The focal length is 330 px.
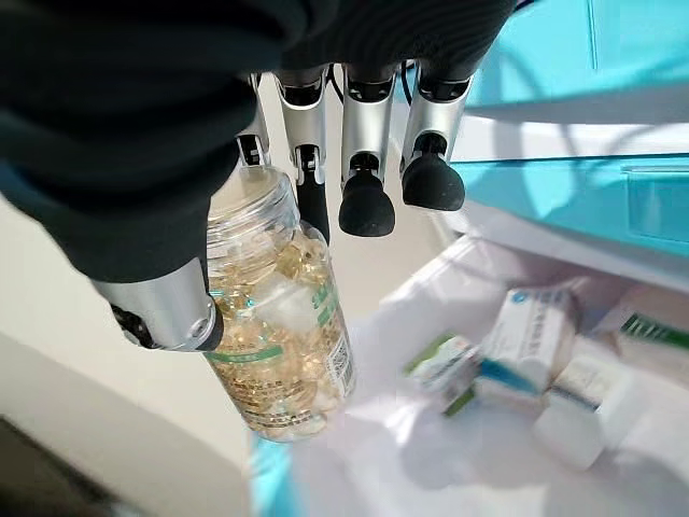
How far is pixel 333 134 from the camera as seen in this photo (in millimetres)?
558

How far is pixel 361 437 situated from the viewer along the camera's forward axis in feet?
1.050

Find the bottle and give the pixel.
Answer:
(282, 324)

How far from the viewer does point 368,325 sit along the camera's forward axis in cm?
34.8

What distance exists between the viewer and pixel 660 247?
0.172m
